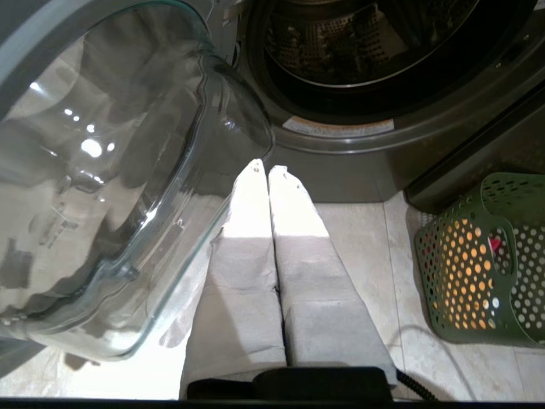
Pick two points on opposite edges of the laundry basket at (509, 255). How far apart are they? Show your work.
Actual span ≈ 38.0 cm
Opposite edges: (509, 173), (509, 344)
Apparent span = 344 − 173 = 171 px
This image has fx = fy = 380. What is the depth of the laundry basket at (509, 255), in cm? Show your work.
Depth = focal length × actual span ÷ apparent span = 380 × 38.0 ÷ 171 = 84.4 cm
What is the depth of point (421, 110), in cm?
71.9
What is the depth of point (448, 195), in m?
1.000
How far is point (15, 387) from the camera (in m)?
0.807
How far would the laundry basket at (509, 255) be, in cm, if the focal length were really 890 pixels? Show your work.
Depth = focal length × actual span ÷ apparent span = 890 × 38.0 ÷ 171 = 197.8 cm
